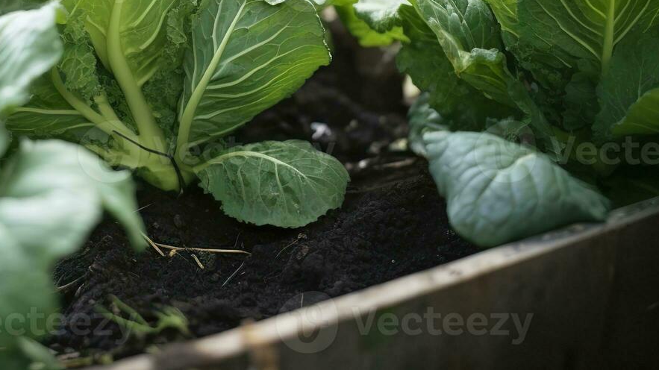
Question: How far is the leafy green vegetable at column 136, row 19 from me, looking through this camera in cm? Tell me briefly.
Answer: Roughly 93.0 cm from the viewpoint.

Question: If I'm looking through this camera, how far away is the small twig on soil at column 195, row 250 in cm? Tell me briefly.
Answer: Depth: 91.8 cm.

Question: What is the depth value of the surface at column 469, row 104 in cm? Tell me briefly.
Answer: The surface at column 469, row 104 sits about 94.4 cm away.

